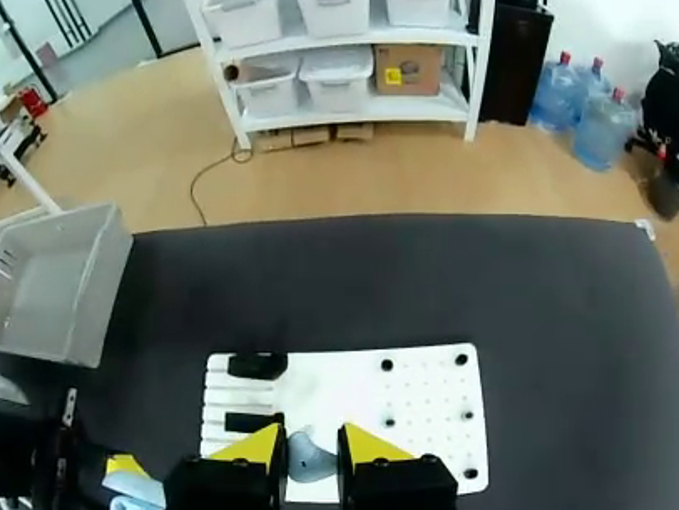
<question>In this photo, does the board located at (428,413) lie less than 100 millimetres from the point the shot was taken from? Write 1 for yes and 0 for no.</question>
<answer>0</answer>
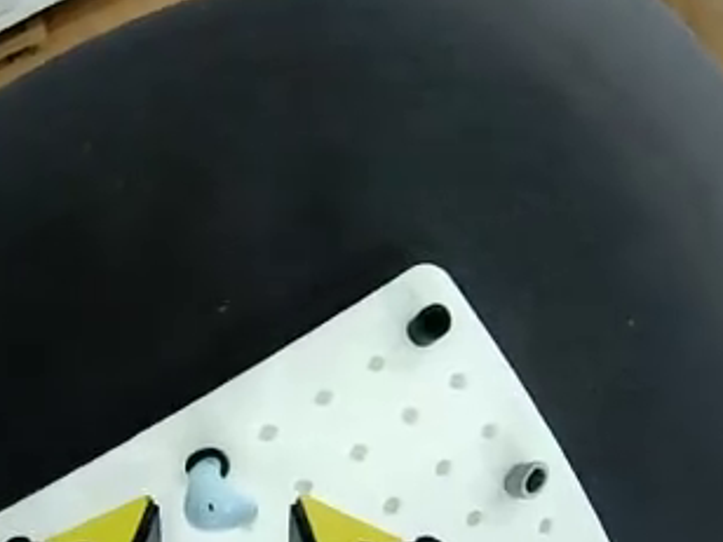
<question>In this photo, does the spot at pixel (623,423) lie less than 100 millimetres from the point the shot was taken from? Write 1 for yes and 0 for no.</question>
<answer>0</answer>
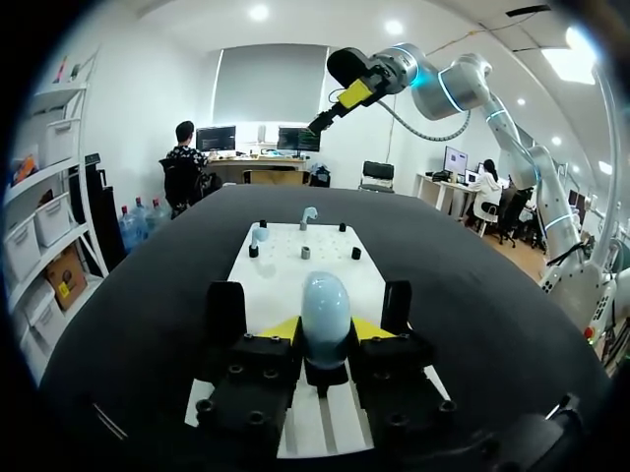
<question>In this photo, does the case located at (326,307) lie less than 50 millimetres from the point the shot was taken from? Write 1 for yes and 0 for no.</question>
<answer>0</answer>
